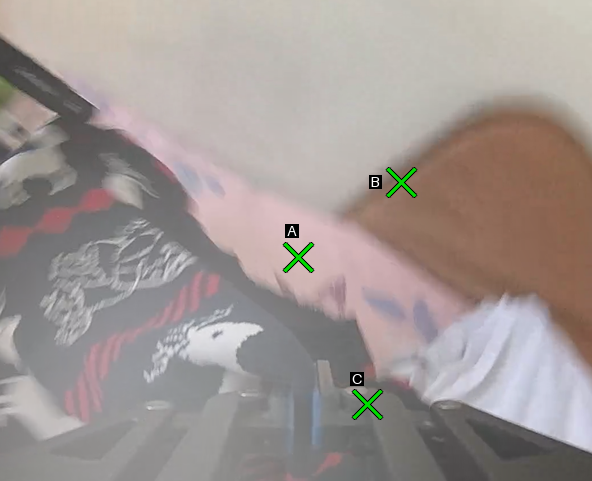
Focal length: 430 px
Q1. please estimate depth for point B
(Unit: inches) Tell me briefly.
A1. Around 12 inches.

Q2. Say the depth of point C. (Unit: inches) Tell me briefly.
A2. About 4 inches.

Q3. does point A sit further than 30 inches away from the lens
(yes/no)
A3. No.

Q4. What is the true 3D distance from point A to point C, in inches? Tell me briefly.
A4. I'd say 10 inches.

